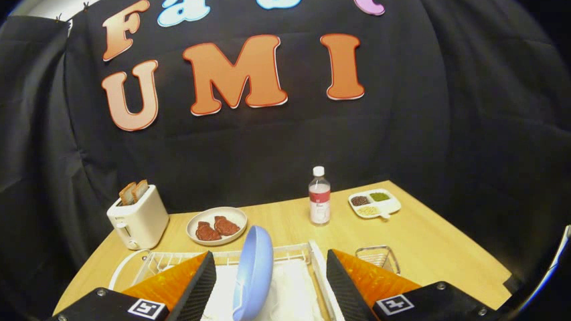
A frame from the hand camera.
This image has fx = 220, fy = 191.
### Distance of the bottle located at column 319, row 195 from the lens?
571 mm

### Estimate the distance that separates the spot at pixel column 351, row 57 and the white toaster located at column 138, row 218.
923 mm

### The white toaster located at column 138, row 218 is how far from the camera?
458 mm

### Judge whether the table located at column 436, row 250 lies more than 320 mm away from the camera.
yes

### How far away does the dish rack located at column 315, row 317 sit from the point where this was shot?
287 mm

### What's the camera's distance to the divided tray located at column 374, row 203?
667 mm

